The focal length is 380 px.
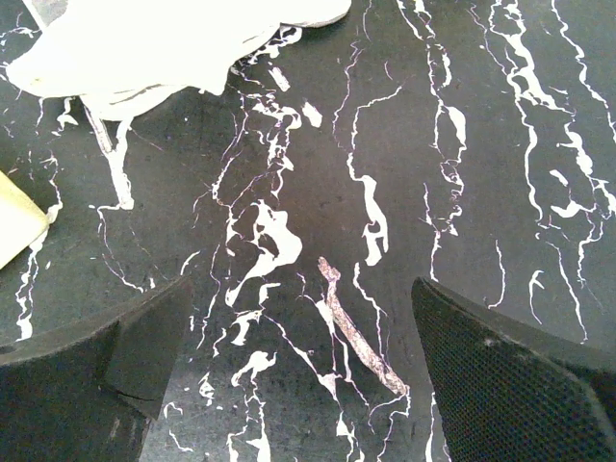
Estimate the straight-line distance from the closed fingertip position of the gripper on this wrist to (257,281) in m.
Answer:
0.048

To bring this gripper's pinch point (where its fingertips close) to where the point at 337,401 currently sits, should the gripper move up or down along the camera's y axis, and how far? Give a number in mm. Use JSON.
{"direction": "down", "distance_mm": 56}

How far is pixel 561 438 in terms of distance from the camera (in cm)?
6.5

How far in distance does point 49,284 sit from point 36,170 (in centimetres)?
7.0

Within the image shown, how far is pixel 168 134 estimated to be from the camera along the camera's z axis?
22.1 centimetres

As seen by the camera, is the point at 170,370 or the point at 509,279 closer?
the point at 170,370

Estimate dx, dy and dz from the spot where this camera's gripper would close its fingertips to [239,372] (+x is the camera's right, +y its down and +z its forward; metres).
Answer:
(-0.030, 0.044, 0.026)

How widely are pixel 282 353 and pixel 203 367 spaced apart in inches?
1.47

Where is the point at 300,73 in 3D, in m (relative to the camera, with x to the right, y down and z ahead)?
(-0.005, -0.102, 0.238)

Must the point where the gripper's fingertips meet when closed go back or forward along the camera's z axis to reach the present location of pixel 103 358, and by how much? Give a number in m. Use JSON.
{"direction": "back", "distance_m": 0.064}

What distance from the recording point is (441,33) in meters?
0.252

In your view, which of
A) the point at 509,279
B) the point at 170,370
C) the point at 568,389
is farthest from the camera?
the point at 509,279

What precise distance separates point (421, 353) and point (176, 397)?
0.115 m

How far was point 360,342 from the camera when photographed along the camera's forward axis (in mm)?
181

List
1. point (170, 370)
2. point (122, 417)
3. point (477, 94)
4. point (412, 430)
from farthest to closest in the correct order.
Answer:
point (477, 94)
point (412, 430)
point (170, 370)
point (122, 417)

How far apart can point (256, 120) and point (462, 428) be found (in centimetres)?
18.7

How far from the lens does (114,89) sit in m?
0.210

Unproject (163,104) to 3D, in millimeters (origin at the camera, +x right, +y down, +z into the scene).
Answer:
(-89, -80, 229)

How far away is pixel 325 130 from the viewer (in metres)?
0.223

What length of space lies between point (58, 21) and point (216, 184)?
14.6 centimetres

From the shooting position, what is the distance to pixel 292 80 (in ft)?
0.775

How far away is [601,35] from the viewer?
0.254 m

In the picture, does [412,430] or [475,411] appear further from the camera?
[412,430]

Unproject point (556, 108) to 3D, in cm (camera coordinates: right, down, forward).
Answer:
(15.4, -7.9, 23.1)

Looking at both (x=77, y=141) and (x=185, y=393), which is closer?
(x=185, y=393)

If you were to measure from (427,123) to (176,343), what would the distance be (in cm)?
18.3

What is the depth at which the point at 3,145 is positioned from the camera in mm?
217
